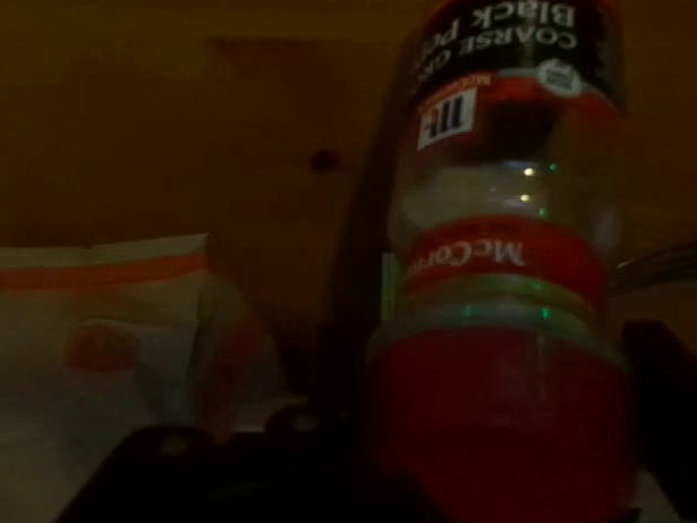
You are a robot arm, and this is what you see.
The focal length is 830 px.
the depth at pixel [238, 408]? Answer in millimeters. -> About 303 mm.
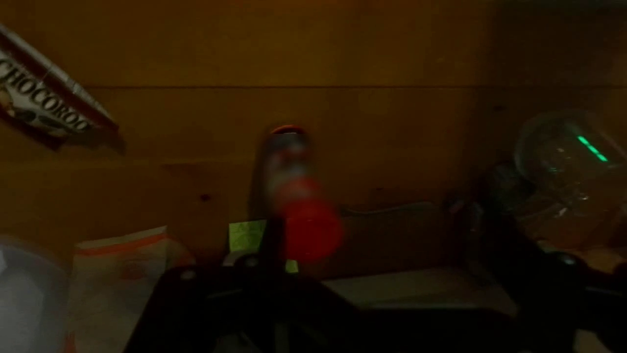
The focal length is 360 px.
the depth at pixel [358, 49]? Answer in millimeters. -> About 323 mm.
